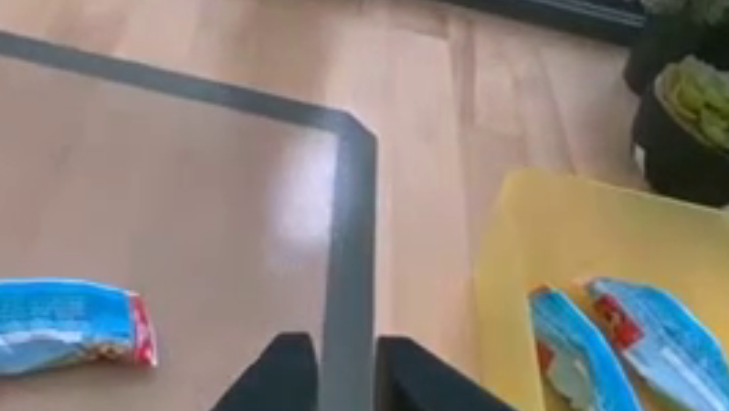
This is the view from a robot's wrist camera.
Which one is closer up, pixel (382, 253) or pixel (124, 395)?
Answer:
Pixel (124, 395)
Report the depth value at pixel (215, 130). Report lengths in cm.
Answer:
54.6 cm
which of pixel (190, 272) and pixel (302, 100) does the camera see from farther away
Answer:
Pixel (302, 100)
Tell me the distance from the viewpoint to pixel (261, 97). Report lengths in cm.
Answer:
58.8 cm
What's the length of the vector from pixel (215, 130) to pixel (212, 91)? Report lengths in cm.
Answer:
4.0 cm
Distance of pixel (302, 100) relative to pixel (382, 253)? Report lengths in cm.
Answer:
14.4 cm
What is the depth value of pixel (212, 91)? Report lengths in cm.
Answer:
57.4 cm
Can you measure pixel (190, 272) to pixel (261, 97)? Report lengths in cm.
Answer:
17.4 cm
